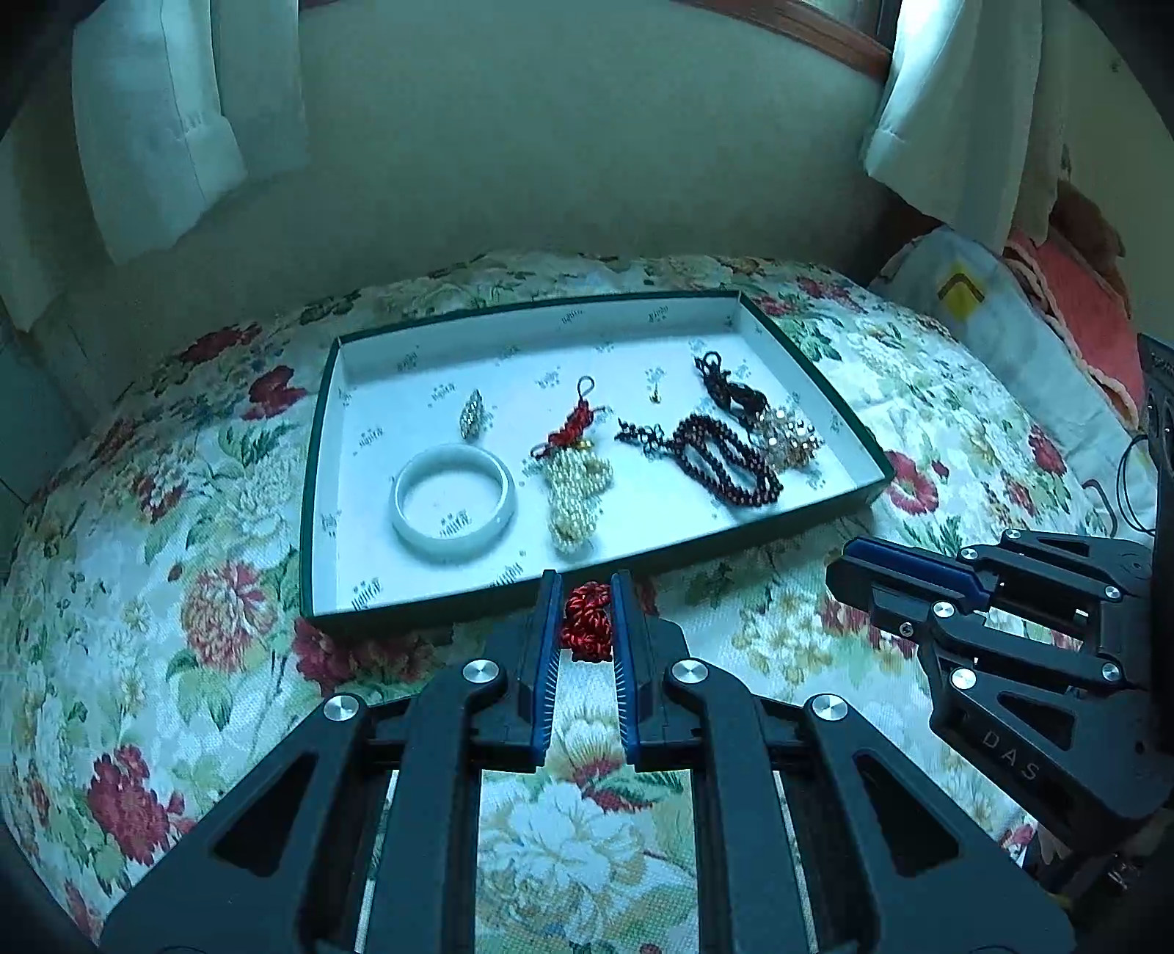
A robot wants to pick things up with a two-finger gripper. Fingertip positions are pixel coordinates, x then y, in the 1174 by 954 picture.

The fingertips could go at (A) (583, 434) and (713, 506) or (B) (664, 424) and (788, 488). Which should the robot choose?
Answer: B

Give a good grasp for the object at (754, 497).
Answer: [[671, 492], [737, 419]]

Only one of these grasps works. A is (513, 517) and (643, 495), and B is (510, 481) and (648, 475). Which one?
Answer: A

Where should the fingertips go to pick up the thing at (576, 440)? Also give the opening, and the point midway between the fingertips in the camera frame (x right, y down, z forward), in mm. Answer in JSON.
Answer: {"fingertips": [[506, 519], [649, 491]], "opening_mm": 80, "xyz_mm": [-4, 16, 241]}

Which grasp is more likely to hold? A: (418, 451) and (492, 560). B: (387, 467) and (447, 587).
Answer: A

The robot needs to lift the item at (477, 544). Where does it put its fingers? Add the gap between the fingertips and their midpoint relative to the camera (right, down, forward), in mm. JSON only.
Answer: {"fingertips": [[376, 523], [531, 478]], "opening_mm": 90, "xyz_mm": [-72, 15, 238]}

